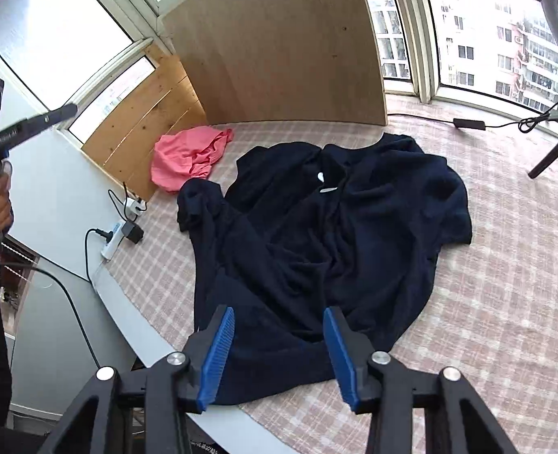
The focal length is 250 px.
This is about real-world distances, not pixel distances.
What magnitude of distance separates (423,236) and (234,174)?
406mm

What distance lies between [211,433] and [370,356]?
1.139 feet

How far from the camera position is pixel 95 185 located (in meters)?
0.567

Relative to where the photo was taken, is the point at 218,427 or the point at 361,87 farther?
the point at 361,87

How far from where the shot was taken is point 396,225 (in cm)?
32.9

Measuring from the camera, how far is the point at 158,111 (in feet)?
2.092

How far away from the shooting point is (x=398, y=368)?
0.207ft

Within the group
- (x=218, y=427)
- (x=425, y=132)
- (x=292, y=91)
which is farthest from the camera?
(x=292, y=91)

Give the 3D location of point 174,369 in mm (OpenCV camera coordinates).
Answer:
(-33, 44, 64)

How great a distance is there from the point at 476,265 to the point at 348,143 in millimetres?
325

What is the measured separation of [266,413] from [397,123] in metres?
0.559

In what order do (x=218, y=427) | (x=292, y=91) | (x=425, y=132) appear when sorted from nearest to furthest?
1. (x=218, y=427)
2. (x=425, y=132)
3. (x=292, y=91)

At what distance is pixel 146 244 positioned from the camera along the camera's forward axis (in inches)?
21.35

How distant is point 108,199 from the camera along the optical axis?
2.004ft

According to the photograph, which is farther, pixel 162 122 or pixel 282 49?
pixel 162 122

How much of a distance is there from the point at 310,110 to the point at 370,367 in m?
0.565

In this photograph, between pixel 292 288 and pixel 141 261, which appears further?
pixel 141 261

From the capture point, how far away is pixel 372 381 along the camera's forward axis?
0.206ft

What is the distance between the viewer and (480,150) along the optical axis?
13.15 inches

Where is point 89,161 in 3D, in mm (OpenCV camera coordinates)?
(-527, -193, 533)

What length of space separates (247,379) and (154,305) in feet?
0.828

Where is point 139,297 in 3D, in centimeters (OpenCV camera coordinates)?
(-30.1, 14.6, 46.1)

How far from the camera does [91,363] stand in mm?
585
